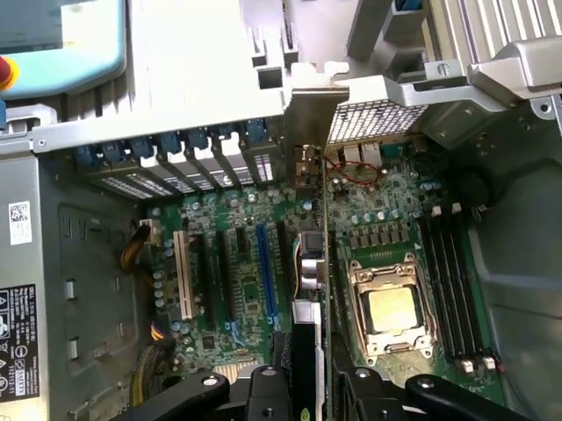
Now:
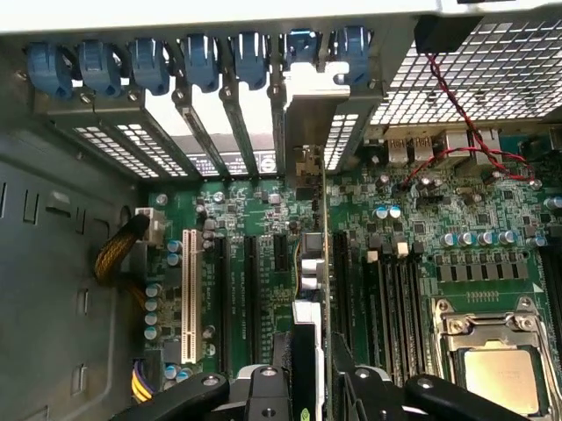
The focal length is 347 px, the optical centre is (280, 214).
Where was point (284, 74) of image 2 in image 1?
[219, 138]
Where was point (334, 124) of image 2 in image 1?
[256, 160]
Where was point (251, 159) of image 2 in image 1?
[212, 178]
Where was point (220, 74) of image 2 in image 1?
[182, 144]
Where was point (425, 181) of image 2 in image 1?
[335, 181]
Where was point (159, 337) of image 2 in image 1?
[165, 305]
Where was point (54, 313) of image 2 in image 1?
[102, 290]
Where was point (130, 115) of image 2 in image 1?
[133, 170]
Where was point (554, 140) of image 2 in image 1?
[417, 145]
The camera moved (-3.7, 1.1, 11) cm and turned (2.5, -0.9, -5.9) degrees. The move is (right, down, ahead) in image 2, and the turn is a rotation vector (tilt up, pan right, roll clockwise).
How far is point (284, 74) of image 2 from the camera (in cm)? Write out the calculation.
In image 1: (219, 138)
Lens distortion: small
Corrected for the turn = (219, 138) rotated by (-2.5, 0.9, 5.9) degrees = (232, 148)
Parallax in y = 148 - 74 = 74 px
Pixels from centre = 148 - 214 = -66 px
Depth = (focal length * move down - pixels from centre * move ahead) / parallax = (347 * 1.1 - (-66) * 11) / 74 = (381.7 - (-726)) / 74 = 1107.7 / 74 = 15.0 cm
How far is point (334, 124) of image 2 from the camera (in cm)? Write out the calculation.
In image 1: (256, 160)
Lens distortion: small
Corrected for the turn = (256, 160) rotated by (-2.5, 0.9, 5.9) degrees = (266, 174)
Parallax in x = 266 - 334 = -68 px
Pixels from centre = 266 - 280 = -14 px
Depth = (focal length * move right - pixels from centre * move ahead) / parallax = (347 * (-3.7) - (-14) * 11) / (-68) = (-1283.9 - (-154)) / (-68) = -1129.9 / (-68) = 16.6 cm
